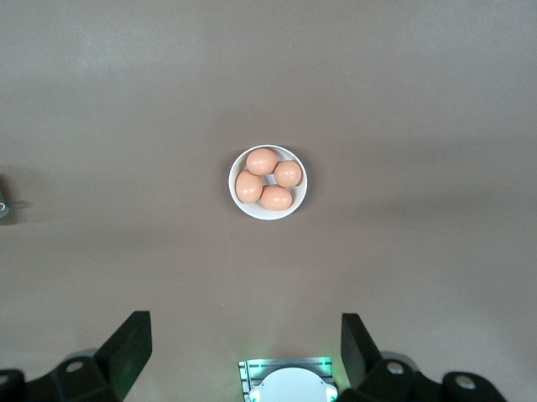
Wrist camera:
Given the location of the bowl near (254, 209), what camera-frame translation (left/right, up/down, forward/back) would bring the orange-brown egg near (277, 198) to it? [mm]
Left by 36 mm, then down by 17 mm, then forward by 19 mm.
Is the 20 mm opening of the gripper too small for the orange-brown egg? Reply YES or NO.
YES.
